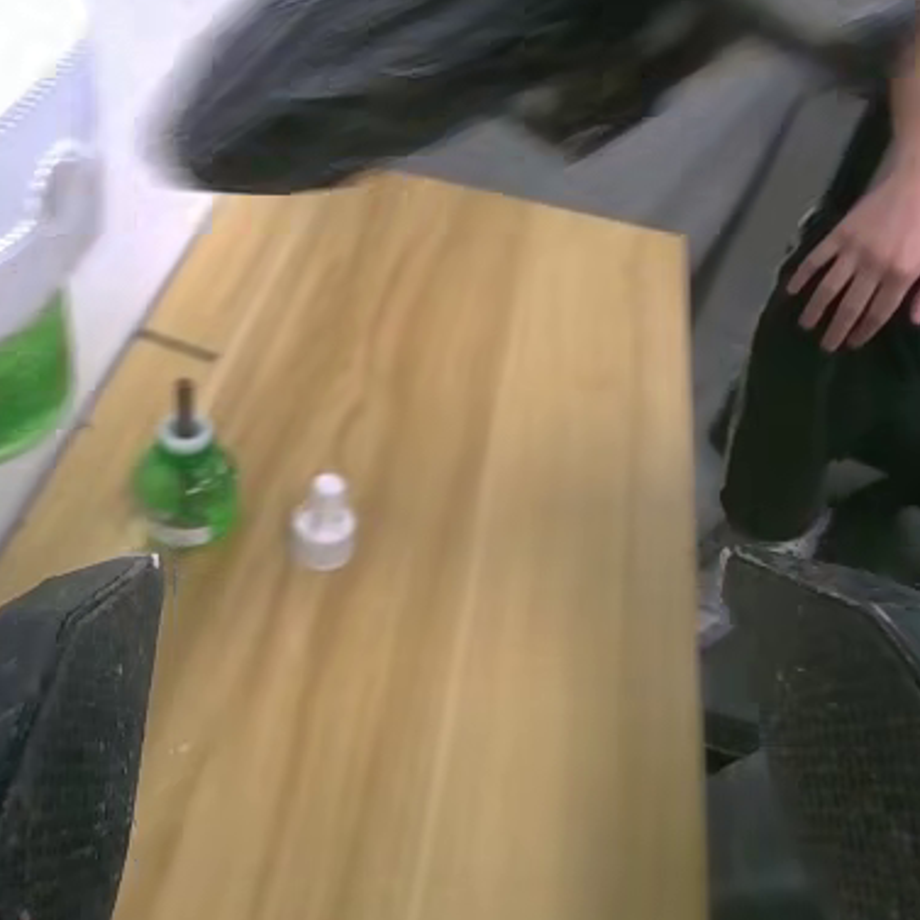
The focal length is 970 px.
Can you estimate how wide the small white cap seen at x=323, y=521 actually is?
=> Somewhere near 2.8 cm.
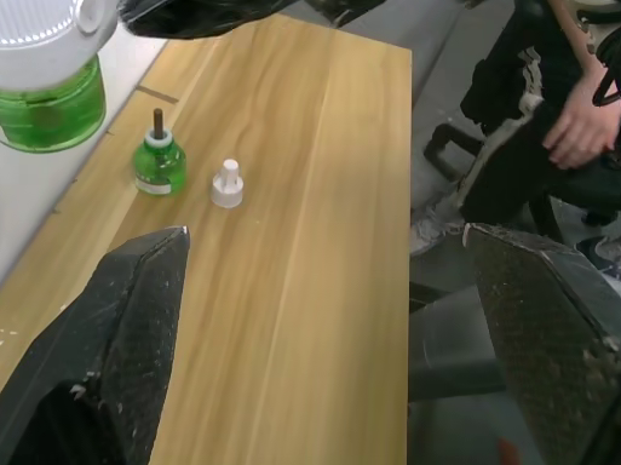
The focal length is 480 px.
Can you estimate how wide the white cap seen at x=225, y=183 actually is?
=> Somewhere near 2.5 cm.
